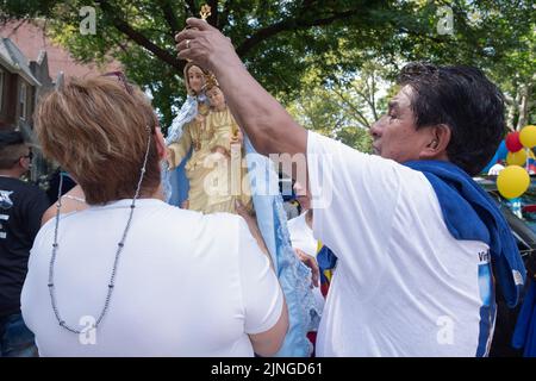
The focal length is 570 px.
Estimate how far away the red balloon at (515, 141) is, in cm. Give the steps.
Edges: (510, 132), (516, 152)
Physical size: about 14.8 cm
Size in the image = sqrt((516 - 510)^2 + (152 - 132)^2) = 21 px
Depth = focal length * physical size / size in the image = 570 * 14.8 / 21 = 401.7 cm
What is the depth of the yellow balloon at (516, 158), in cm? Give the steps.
Edges: (506, 157), (527, 157)
Physical size: about 14.6 cm
Size in the image = 527 - 506 = 21 px
Depth = focal length * physical size / size in the image = 570 * 14.6 / 21 = 396.3 cm
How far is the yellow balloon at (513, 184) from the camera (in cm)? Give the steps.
Edges: (495, 182), (530, 182)
Physical size: about 19.9 cm
Size in the image = 530 - 495 = 35 px
Depth = focal length * physical size / size in the image = 570 * 19.9 / 35 = 324.1 cm
